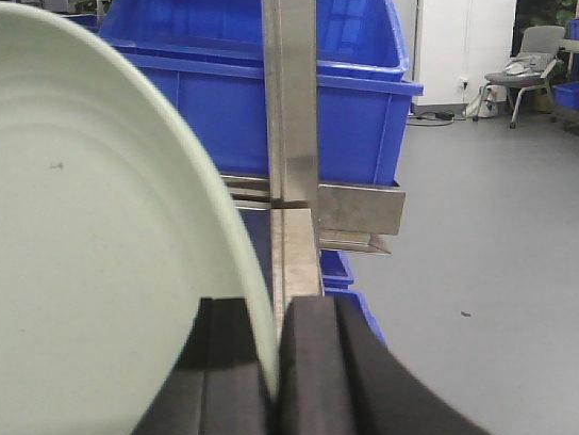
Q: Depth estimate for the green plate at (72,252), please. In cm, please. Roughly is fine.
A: It's about 16 cm away.
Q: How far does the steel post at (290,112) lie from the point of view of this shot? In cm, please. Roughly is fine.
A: Its depth is about 63 cm.
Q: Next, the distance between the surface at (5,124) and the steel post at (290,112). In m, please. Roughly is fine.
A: ~0.49 m
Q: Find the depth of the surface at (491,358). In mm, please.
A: Looks like 1489 mm.
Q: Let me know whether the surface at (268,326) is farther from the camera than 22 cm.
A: no
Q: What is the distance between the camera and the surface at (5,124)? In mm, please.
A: I'd estimate 163 mm.
